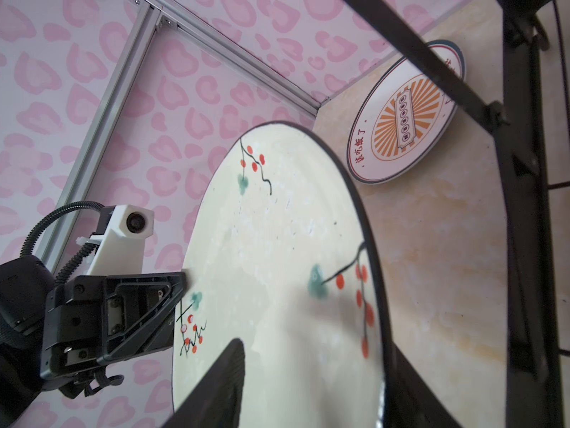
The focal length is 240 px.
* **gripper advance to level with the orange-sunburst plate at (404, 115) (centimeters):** 27
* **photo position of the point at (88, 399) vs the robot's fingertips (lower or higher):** lower
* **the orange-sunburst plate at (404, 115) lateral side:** right
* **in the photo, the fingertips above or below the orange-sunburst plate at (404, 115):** below
